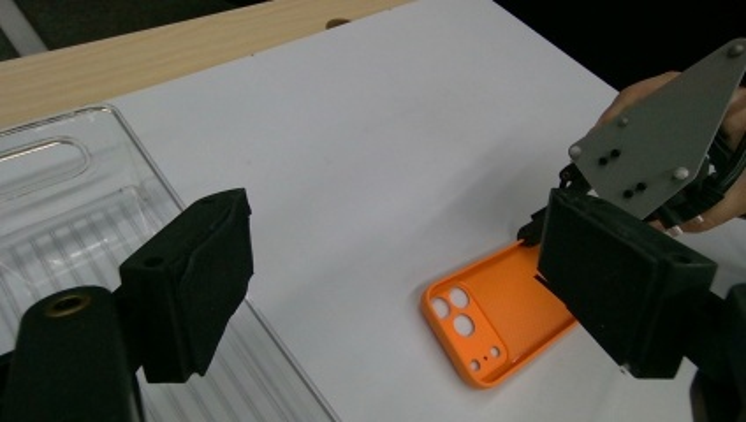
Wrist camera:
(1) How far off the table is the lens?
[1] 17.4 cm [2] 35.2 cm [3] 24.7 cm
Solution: [3] 24.7 cm
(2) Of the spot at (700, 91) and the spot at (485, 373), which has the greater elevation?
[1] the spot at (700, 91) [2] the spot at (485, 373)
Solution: [1] the spot at (700, 91)
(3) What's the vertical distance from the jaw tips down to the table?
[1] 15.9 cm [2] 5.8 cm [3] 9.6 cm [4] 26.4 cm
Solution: [1] 15.9 cm
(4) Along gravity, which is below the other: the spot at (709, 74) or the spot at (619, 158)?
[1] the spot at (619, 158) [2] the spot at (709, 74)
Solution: [1] the spot at (619, 158)
